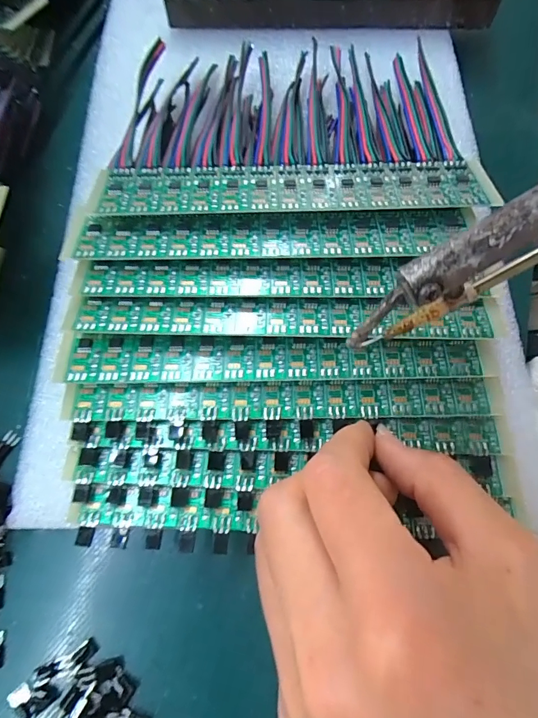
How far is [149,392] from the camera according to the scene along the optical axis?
162 millimetres

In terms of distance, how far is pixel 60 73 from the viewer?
260 mm

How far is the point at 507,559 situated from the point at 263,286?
0.374ft

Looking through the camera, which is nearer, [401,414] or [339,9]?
[401,414]

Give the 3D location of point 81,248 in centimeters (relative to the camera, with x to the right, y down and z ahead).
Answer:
(-7.4, -4.3, 16.3)

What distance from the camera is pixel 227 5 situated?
0.238 meters

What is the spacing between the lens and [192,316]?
160mm

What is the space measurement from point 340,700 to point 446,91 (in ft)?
0.900

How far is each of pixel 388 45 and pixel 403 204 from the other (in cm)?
14.6

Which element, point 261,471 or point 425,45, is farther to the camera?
point 425,45

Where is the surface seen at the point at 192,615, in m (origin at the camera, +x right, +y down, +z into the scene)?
(-0.029, 0.096, 0.155)

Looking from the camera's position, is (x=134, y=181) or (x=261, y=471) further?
(x=134, y=181)

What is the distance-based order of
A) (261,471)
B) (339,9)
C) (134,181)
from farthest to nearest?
(339,9) → (134,181) → (261,471)

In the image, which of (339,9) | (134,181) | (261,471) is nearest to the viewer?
(261,471)

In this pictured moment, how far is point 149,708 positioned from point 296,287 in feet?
0.520

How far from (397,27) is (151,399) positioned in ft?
0.849

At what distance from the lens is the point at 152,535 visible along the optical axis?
0.148m

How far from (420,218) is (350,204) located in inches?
1.24

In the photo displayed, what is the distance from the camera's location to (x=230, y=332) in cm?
15.6

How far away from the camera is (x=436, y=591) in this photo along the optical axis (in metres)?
0.083

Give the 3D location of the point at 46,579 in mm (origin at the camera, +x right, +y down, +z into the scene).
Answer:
(-86, 85, 161)

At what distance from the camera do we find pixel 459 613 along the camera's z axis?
80mm

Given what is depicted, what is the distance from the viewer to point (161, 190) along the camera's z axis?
0.173m
